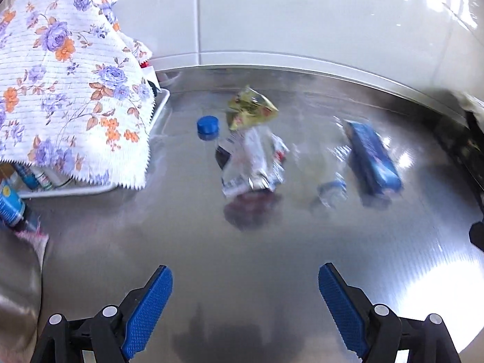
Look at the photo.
object width the blue cap at (208, 126) (mm) = 31
d(the blue carton box at (371, 158), the steel counter at (247, 245)) (mm) = 195
